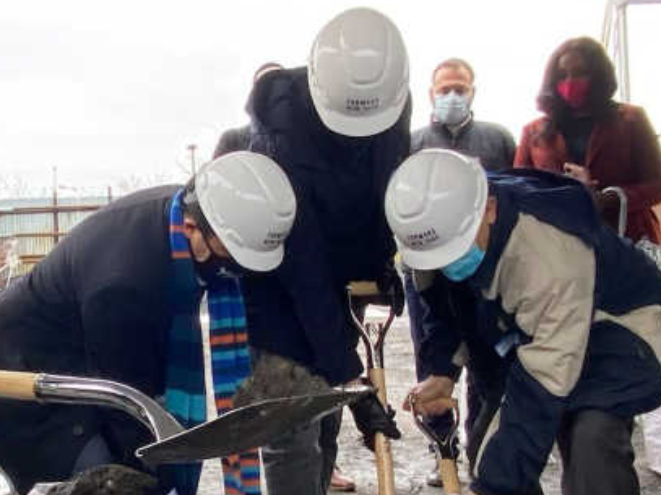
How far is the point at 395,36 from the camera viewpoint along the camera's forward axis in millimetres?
2838

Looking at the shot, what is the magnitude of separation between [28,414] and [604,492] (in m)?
1.55

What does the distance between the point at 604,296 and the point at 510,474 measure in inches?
22.9

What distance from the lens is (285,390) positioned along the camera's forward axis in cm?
265

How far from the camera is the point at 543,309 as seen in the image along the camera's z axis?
2468 mm

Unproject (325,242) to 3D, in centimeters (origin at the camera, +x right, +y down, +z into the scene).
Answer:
(-2, -1, 282)

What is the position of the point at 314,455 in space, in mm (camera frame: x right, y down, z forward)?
(-49, 636, 2848)

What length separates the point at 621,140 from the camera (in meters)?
4.11

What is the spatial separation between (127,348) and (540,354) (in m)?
1.03

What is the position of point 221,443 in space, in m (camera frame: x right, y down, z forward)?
(-0.22, 0.40, 1.86)

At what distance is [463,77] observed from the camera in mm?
4326

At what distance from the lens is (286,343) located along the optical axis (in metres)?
2.79

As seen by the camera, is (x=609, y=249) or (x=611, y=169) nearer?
(x=609, y=249)

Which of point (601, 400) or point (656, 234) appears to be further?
point (656, 234)

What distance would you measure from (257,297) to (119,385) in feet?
3.10

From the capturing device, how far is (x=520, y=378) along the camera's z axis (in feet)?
8.12

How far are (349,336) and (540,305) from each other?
1.98ft

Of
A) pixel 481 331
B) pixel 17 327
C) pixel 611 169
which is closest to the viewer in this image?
pixel 17 327

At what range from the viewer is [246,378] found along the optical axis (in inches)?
107

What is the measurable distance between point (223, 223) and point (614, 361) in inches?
44.9

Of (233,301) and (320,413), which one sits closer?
(320,413)

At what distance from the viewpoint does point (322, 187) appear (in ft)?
9.25

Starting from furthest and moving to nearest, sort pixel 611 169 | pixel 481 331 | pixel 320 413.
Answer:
pixel 611 169 > pixel 481 331 > pixel 320 413
